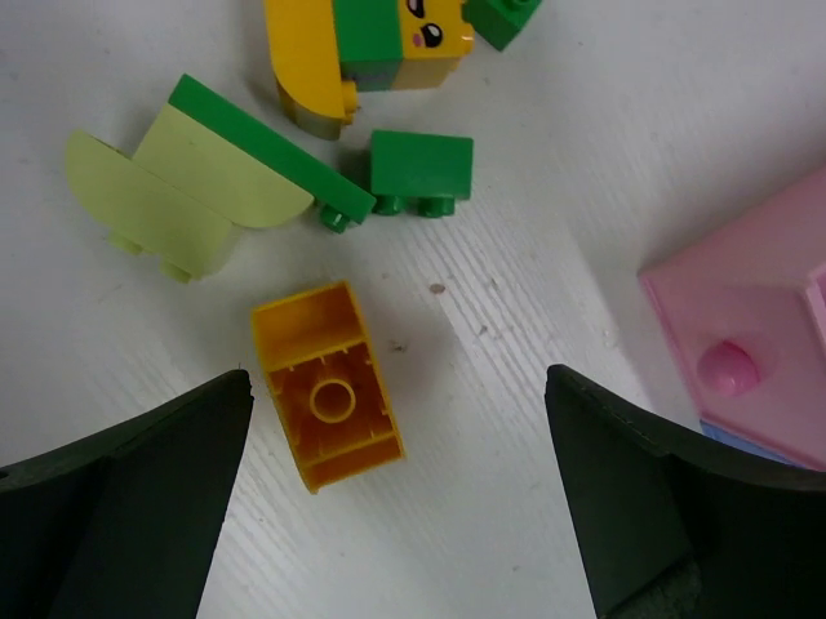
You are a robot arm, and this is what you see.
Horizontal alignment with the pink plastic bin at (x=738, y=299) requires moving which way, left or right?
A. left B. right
B.
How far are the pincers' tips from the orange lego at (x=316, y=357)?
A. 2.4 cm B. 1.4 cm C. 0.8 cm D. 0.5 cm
A.
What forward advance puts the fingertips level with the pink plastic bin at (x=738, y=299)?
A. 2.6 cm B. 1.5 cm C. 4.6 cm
A.
